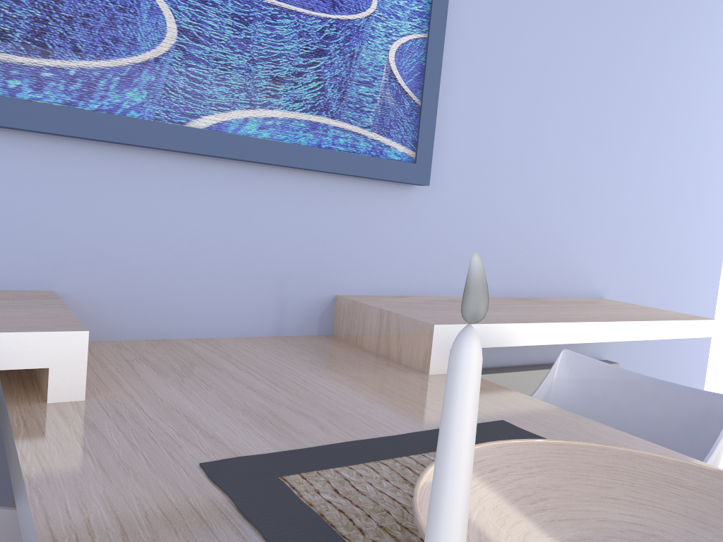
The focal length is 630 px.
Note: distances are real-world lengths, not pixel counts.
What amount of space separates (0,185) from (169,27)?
0.52 metres

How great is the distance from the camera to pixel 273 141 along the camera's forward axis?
163cm

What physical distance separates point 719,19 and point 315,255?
7.37 feet

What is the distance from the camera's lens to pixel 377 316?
169 cm

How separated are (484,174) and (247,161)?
860mm

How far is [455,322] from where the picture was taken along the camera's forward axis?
1.56m

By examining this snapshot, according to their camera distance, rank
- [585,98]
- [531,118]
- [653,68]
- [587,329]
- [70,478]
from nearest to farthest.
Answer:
[70,478]
[587,329]
[531,118]
[585,98]
[653,68]

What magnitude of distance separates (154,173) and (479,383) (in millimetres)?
1393

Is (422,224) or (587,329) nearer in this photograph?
(587,329)

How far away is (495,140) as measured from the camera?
2.14 meters

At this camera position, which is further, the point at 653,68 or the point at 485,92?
the point at 653,68

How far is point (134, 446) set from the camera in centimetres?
90

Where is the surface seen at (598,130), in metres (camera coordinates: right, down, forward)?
(0.92, -0.54, 2.43)

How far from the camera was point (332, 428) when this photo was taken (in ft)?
3.47

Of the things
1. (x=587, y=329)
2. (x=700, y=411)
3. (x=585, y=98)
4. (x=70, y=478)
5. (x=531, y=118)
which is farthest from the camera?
(x=585, y=98)

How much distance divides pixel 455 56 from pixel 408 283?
0.74 metres

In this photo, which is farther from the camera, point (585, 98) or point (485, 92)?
point (585, 98)

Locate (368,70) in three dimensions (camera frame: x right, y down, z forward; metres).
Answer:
(0.02, -0.56, 1.76)

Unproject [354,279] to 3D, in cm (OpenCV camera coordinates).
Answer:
(-2, 3, 190)

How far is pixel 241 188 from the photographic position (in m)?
1.67

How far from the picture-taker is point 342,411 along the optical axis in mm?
1159

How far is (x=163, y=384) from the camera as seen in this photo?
1214 mm

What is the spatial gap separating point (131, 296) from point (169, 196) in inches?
10.5
